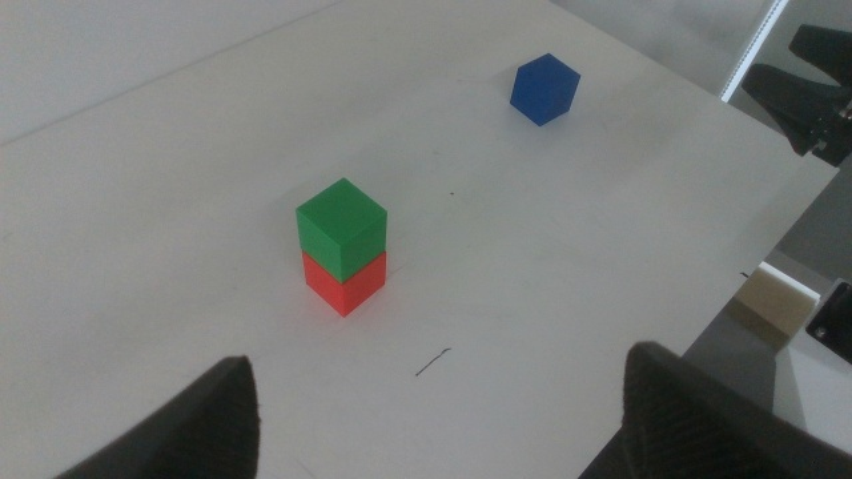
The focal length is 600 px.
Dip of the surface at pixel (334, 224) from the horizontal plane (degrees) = 9
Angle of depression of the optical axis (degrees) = 52
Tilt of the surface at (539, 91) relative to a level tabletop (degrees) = 83
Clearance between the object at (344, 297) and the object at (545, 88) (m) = 0.271
